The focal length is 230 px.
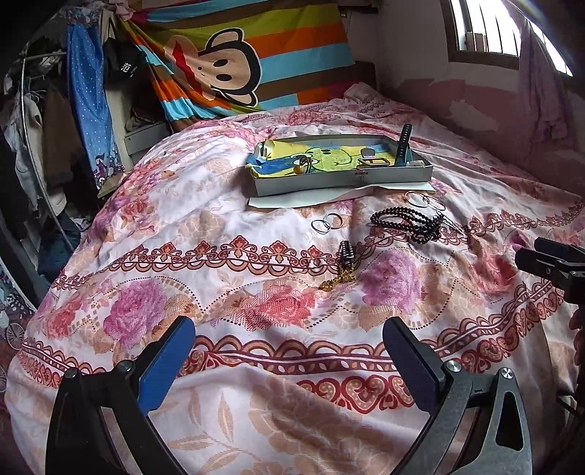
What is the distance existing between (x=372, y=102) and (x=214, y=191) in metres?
1.370

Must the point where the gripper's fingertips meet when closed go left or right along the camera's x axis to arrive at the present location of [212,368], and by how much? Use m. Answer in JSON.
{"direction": "left", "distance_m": 0.052}

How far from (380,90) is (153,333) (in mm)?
2165

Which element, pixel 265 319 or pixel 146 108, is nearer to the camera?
pixel 265 319

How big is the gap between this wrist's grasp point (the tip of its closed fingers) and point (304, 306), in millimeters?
78

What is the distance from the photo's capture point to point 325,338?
16.1cm

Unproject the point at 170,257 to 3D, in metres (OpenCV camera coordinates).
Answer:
(-0.150, 0.004, 0.256)

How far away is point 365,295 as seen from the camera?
0.208 m

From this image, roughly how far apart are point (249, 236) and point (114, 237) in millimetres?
274

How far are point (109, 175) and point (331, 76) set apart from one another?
1655 mm

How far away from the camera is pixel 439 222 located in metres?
0.271

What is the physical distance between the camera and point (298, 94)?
1360mm

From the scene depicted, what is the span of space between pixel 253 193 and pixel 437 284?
1.053ft

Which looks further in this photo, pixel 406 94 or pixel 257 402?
pixel 406 94

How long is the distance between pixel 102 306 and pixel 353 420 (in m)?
0.278

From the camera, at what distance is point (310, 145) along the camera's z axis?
1.787 feet

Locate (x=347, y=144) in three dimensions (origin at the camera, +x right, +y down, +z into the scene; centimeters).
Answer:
(15.7, -29.6, 54.1)

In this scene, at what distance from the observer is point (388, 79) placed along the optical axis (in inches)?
50.40

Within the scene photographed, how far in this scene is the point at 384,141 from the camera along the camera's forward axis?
52.5 centimetres

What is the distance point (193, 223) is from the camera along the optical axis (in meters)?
0.301

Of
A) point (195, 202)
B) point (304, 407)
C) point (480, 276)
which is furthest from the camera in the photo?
point (195, 202)

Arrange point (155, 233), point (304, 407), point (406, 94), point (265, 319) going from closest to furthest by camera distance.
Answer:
point (304, 407) < point (265, 319) < point (155, 233) < point (406, 94)

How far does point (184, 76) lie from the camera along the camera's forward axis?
1.002m

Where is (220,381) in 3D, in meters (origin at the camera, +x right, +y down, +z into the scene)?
(-0.044, 0.080, 0.121)

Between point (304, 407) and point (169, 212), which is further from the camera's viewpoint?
point (169, 212)

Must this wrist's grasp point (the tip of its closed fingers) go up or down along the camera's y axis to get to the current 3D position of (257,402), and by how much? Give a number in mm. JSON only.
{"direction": "down", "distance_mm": 53}

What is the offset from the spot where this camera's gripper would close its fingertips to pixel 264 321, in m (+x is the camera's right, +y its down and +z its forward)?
(-0.019, 0.018, 0.040)
